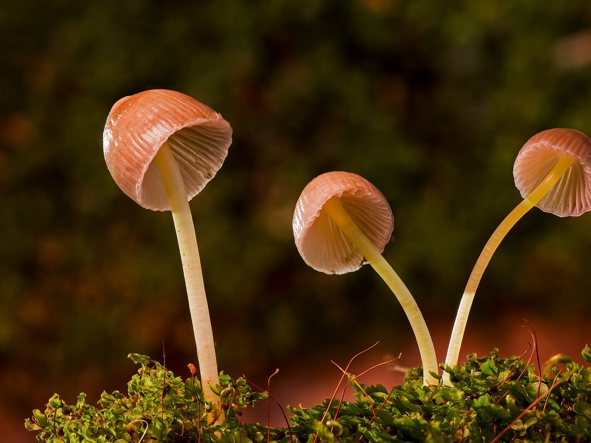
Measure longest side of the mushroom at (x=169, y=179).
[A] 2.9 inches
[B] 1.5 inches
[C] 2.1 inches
B
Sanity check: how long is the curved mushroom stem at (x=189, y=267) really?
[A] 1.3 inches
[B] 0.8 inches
A
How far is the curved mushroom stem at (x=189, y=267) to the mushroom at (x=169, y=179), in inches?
0.4 inches
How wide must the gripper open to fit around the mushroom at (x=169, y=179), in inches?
0.5 inches
